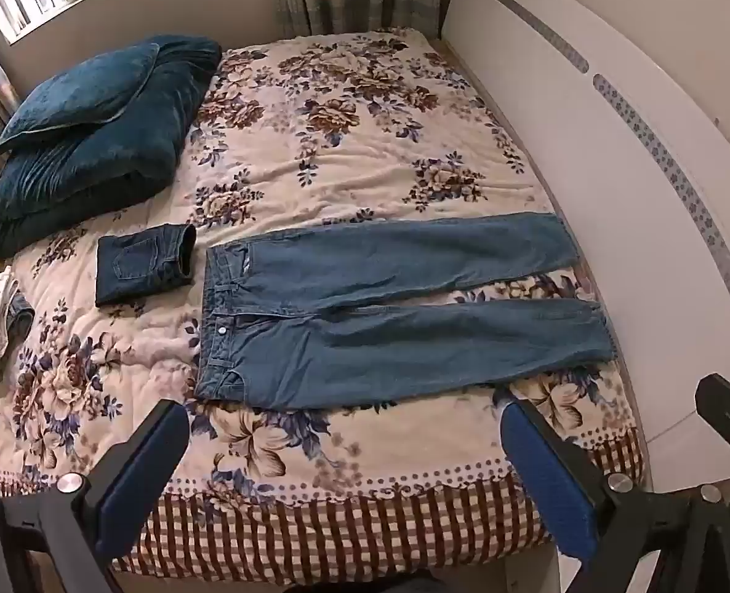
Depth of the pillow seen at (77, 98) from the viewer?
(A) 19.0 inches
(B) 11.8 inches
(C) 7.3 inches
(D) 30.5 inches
D
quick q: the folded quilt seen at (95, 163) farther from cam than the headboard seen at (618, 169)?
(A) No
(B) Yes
B
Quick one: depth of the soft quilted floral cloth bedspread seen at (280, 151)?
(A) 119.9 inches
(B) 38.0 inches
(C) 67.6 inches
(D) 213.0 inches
B
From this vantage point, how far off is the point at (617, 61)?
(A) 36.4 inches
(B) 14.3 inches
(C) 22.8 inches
C
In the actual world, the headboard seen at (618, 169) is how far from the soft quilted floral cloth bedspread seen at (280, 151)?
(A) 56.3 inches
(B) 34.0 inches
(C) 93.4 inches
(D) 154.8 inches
B
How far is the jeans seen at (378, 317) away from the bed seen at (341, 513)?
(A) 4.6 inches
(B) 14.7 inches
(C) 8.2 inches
B
